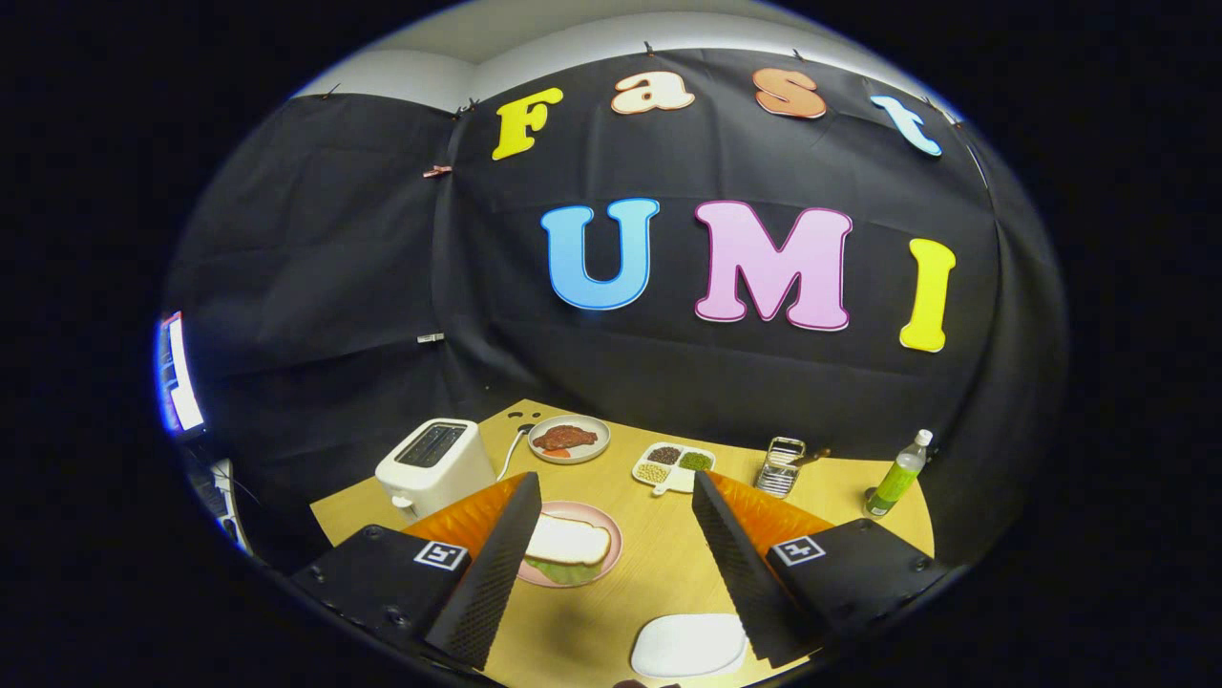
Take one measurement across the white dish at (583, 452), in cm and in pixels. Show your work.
Actual size: about 20.0 cm
Edge pixels: (527, 439), (608, 439)
Size in the image = 608 - 527 = 81 px
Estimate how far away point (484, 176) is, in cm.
86.3
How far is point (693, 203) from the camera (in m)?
0.621
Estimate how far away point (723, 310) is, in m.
0.672
